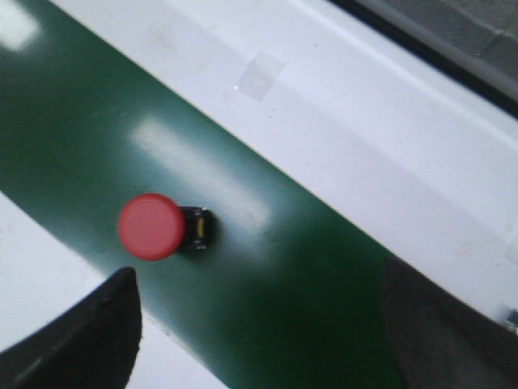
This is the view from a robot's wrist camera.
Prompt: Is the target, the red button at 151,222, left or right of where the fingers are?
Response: Left!

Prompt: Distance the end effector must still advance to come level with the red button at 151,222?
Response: Estimated 7.7 cm.

